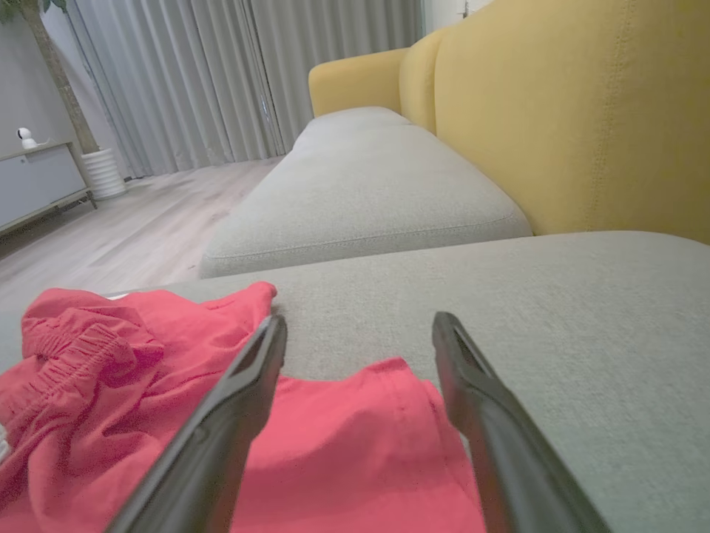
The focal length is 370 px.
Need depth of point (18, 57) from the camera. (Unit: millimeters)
about 2586 mm
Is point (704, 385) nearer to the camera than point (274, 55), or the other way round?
point (704, 385)
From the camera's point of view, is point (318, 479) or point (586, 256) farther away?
point (586, 256)
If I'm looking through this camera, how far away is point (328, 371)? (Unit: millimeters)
about 230 mm
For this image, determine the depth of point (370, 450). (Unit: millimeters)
about 157 mm
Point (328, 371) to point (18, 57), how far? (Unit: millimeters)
about 3694 mm
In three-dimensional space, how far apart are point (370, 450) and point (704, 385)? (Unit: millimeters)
about 186 mm
